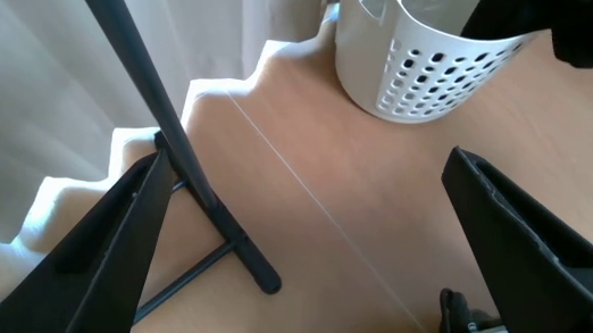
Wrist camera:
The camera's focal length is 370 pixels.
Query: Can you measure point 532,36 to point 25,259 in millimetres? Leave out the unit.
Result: 982
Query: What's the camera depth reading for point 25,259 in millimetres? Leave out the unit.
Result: 702
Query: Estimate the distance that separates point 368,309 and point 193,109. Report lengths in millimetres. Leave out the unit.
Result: 572
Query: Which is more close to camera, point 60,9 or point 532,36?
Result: point 60,9
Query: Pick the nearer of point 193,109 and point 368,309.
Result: point 368,309
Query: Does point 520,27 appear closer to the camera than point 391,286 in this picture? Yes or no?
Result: Yes.
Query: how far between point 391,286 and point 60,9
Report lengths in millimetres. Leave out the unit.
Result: 712
